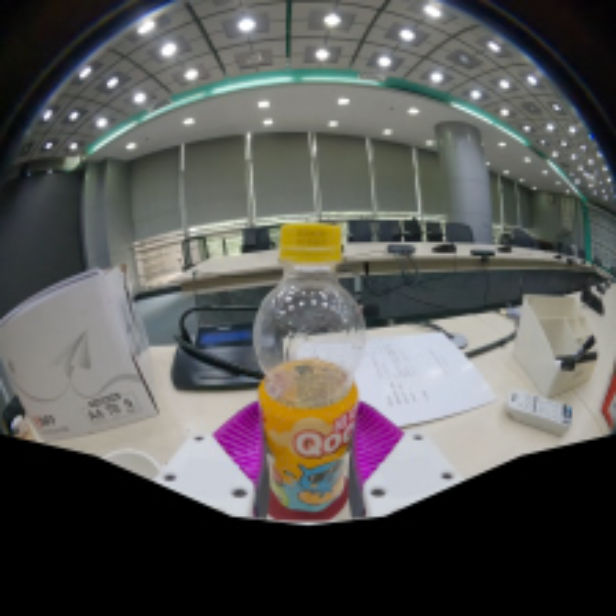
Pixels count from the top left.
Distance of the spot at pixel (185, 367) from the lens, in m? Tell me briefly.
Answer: The camera sees the spot at pixel (185, 367) at a depth of 0.369 meters.
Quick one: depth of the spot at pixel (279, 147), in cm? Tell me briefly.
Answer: The spot at pixel (279, 147) has a depth from the camera of 413.4 centimeters.
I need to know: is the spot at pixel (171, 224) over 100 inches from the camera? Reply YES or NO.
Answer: YES
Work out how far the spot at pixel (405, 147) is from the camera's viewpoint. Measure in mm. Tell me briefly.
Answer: In this image, the depth of the spot at pixel (405, 147) is roughly 4706 millimeters.
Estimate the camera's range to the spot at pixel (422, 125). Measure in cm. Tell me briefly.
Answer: The z-distance from the camera to the spot at pixel (422, 125) is 322.8 centimeters.
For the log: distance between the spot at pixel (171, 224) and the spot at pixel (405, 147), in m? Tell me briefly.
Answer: The spot at pixel (171, 224) and the spot at pixel (405, 147) are 5.770 meters apart.
